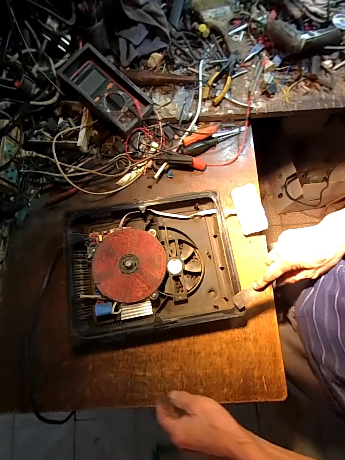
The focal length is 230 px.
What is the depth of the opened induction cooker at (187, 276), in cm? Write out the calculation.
Opposite edges: (68, 282), (233, 254)
True size across the view ≈ 34.9 cm
Size in pixels = sqrt((233 - 68)^2 + (282 - 254)^2) = 167 px
Distance = focal length * true size / size in pixels = 230 * 34.9 / 167 = 48.1 cm
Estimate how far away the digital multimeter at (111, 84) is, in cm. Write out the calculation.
Opposite edges: (70, 58), (141, 123)
True size across the view ≈ 22.9 cm
Size in pixels = sqrt((141 - 70)^2 + (123 - 58)^2) = 96 px
Distance = focal length * true size / size in pixels = 230 * 22.9 / 96 = 54.9 cm
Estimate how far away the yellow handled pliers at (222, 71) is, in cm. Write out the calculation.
Opposite edges: (232, 53), (206, 100)
True size across the view ≈ 13.5 cm
Size in pixels = sqrt((232 - 206)^2 + (100 - 53)^2) = 54 px
Distance = focal length * true size / size in pixels = 230 * 13.5 / 54 = 57.5 cm
